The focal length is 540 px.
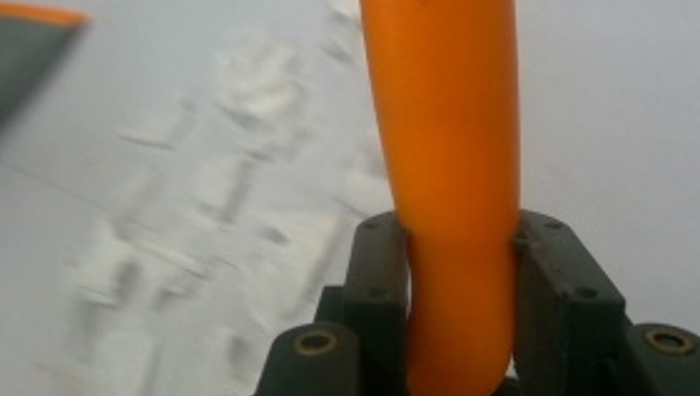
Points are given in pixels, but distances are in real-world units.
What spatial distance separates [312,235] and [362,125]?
6.0 cm

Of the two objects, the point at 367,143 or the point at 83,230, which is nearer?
the point at 367,143

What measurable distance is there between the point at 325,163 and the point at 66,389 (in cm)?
18.2

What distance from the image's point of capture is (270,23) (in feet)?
1.088

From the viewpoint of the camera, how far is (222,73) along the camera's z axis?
33.0 cm

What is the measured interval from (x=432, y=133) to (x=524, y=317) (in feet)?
0.116

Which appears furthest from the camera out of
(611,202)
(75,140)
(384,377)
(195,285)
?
(75,140)

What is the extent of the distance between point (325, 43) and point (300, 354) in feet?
0.836

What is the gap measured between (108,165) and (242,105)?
0.108m

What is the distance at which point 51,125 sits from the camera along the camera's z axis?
407 mm

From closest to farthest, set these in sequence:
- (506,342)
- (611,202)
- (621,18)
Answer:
(506,342) < (611,202) < (621,18)

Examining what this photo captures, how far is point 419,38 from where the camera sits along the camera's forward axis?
3.25 inches

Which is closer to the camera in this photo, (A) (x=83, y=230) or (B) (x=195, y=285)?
(B) (x=195, y=285)

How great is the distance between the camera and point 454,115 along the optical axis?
85mm

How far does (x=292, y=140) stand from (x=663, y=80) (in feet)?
0.564

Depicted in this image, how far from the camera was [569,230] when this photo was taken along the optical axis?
0.317 ft

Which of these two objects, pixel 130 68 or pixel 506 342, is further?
pixel 130 68

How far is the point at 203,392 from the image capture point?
0.248 m

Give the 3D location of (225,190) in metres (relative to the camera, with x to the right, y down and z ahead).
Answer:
(-0.063, -0.003, 0.286)

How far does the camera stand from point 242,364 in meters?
0.242

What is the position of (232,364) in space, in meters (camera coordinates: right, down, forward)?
(-0.052, 0.075, 0.245)

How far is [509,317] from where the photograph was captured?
98 mm

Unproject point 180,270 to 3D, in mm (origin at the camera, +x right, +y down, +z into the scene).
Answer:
(-83, 36, 277)
